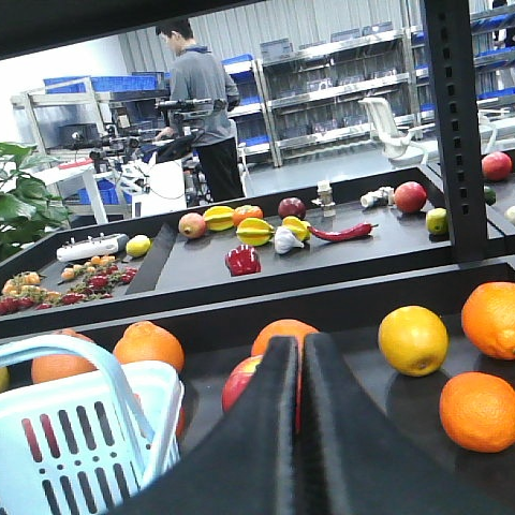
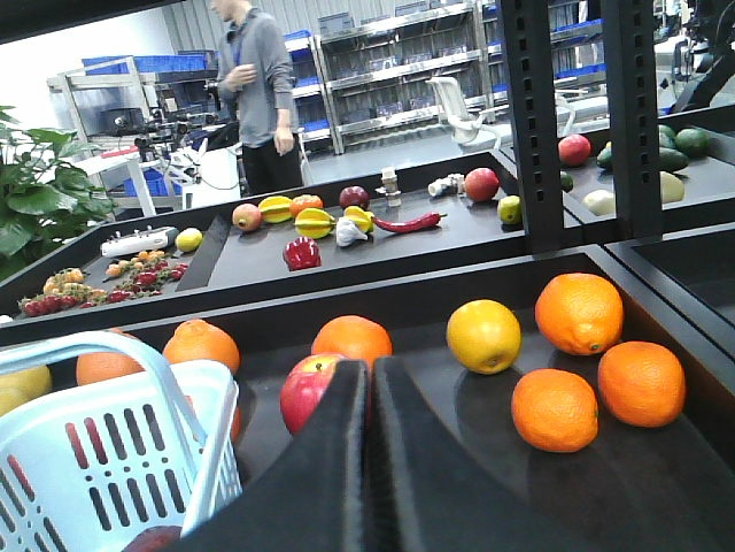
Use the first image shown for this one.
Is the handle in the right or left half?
Left.
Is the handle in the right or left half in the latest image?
Left.
